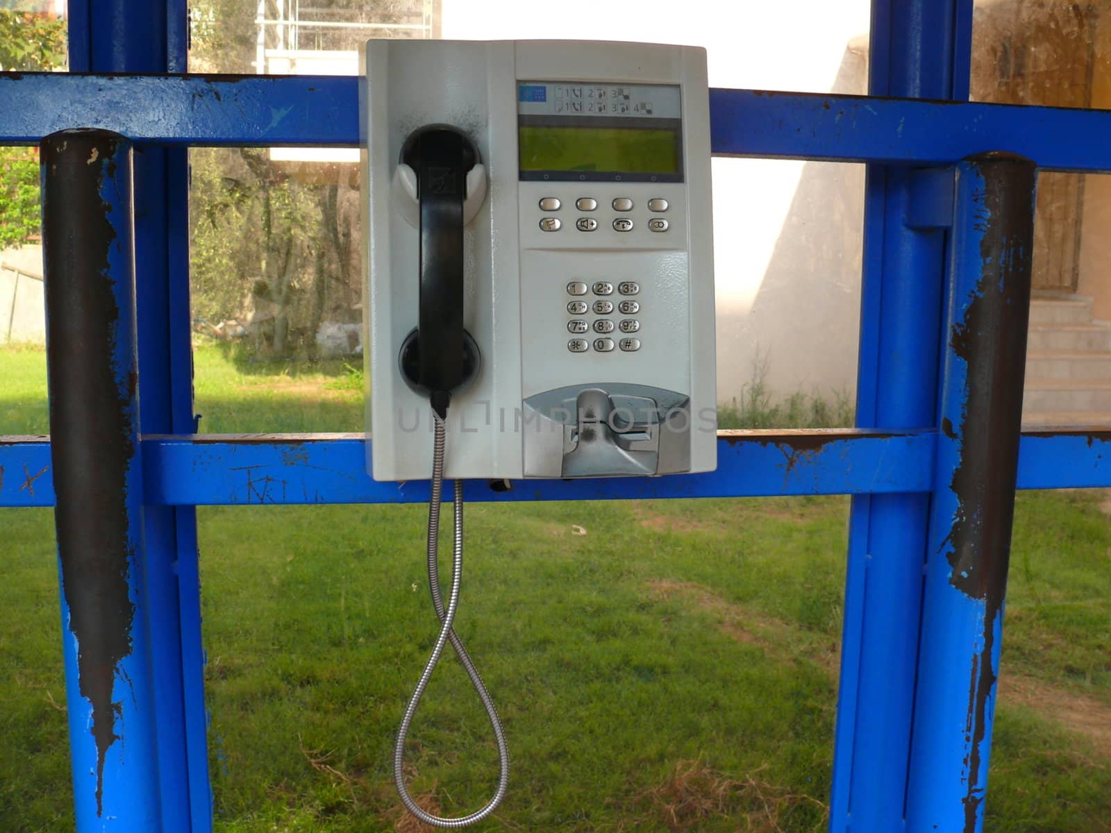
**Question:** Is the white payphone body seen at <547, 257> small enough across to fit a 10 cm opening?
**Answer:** No

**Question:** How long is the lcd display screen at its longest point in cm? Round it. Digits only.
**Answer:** 12

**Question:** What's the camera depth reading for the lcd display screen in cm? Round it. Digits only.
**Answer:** 114

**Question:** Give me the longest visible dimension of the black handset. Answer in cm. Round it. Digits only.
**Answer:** 21

